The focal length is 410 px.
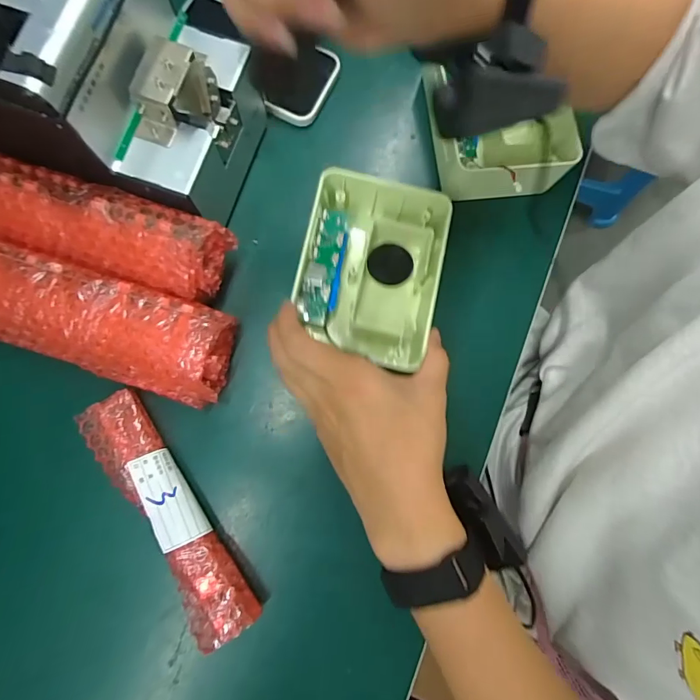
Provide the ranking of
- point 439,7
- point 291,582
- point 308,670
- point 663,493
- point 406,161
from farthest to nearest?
1. point 308,670
2. point 406,161
3. point 291,582
4. point 663,493
5. point 439,7

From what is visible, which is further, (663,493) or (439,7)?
(663,493)

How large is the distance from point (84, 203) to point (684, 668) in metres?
0.44

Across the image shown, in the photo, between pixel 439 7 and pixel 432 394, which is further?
pixel 432 394

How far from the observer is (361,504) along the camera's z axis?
0.26m

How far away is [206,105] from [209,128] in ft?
0.05

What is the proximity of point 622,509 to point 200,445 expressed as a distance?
0.992ft

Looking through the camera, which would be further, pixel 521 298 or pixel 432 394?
pixel 521 298

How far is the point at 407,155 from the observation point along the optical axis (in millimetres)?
384

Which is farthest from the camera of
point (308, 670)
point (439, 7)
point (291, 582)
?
point (308, 670)

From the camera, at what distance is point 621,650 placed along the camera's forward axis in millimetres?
256

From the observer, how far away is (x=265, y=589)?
31.4 cm

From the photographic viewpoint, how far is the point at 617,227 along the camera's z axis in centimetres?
112.5

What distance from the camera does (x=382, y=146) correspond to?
1.252ft

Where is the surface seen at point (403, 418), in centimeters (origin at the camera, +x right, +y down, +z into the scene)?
(3.3, 4.3, 25.4)

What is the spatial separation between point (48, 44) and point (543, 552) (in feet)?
1.49

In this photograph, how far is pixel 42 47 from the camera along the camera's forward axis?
0.21 m

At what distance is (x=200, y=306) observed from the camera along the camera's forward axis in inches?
11.74

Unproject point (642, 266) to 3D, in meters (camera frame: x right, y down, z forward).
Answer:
(0.206, -0.059, 0.289)

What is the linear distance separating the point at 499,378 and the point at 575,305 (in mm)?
92

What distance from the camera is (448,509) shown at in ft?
0.79

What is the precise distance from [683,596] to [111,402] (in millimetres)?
377

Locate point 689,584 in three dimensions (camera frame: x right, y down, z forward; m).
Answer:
(0.178, 0.123, 0.215)
